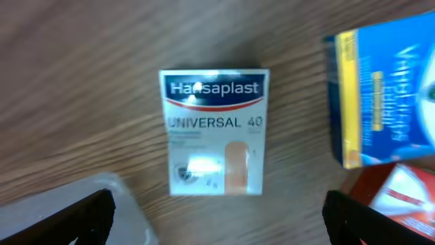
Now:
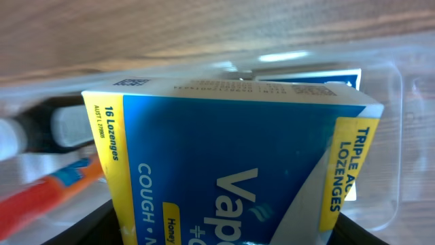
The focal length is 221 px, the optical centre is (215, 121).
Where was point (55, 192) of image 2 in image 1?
out of view
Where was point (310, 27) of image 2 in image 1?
[74, 144]
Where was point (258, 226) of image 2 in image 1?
moved
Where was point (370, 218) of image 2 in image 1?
out of view
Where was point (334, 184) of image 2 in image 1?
moved
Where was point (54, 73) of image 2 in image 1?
out of view
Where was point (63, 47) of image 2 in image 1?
out of view
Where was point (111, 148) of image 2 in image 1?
moved
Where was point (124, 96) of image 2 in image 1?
moved
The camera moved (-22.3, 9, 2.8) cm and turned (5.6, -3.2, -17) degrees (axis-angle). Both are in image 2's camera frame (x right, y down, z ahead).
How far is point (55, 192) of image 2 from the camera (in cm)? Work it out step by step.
Match in image 1: out of view, so can't triangulate
Depth ≈ 18.1 cm
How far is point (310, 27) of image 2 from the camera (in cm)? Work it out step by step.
Match in image 1: (74, 144)
Lens distortion: small
With the camera's turn undone = (74, 144) rotated by (-5.6, 3.2, 17) degrees = (86, 125)
Parallax in x = 86 - 310 = -224 px
Pixels from centre = 86 - 215 = -129 px
Depth = (focal length × move right - pixels from centre × move ahead) / parallax = (221 × (-22.3) - (-129) × 2.8) / (-224) = (-4928.3 - (-361.2)) / (-224) = -4567.1 / (-224) = 20.4 cm
